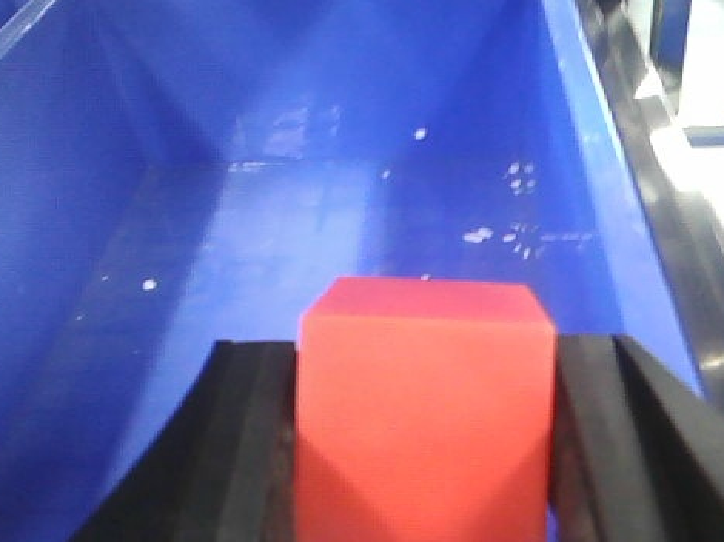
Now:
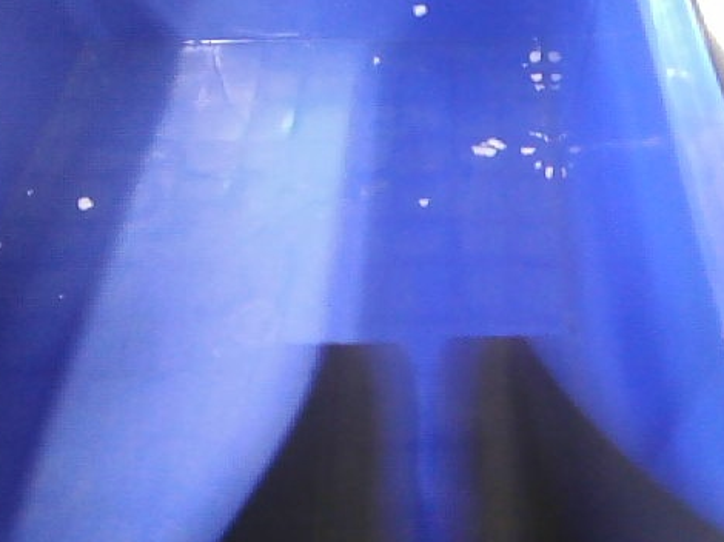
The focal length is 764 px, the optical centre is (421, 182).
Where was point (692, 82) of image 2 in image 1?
[600, 142]
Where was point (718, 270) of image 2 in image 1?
[611, 247]
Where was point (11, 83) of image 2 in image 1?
[95, 191]
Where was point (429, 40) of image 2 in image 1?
[428, 158]
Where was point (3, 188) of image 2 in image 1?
[84, 273]
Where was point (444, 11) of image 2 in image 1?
[440, 133]
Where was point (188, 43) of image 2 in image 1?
[233, 165]
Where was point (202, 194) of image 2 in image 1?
[243, 276]
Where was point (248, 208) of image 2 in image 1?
[281, 285]
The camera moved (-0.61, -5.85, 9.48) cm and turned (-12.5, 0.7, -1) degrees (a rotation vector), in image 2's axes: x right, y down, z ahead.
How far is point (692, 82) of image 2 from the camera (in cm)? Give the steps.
In image 1: (600, 142)
Lens distortion: small
Without the rotation = (600, 142) rotated by (12.5, -0.7, 1) degrees = (599, -26)
Shift in y = -26 - 82 = -108 px
Pixels from centre = -26 - 182 = -208 px
Depth = (focal length * move down - pixels from centre * move ahead) / shift = (764 * (-5.85) - (-208) * 9.48) / (-108) = (-4469.4 - (-1971.84)) / (-108) = -2497.56 / (-108) = 23.1 cm
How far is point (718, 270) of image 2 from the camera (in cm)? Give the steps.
In image 1: (611, 247)
Lens distortion: small
Without the rotation = (611, 247) rotated by (12.5, -0.7, 1) degrees = (602, 83)
Shift in y = 83 - 270 = -187 px
Pixels from centre = 83 - 182 = -99 px
Depth = (focal length * move down - pixels from centre * move ahead) / shift = (764 * (-5.85) - (-99) * 9.48) / (-187) = (-4469.4 - (-938.52)) / (-187) = -3530.88 / (-187) = 18.9 cm
